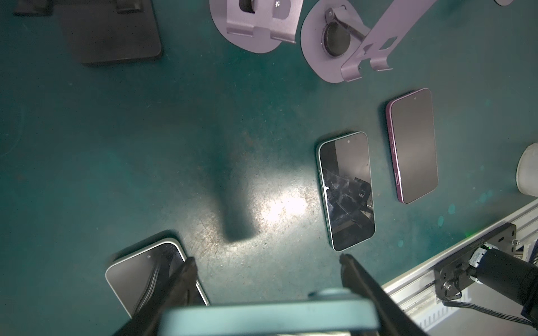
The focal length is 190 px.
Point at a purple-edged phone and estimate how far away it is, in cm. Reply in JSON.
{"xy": [410, 111], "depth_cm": 25.6}
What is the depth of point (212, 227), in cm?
21.5
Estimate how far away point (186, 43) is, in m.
0.182
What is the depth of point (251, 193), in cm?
22.2
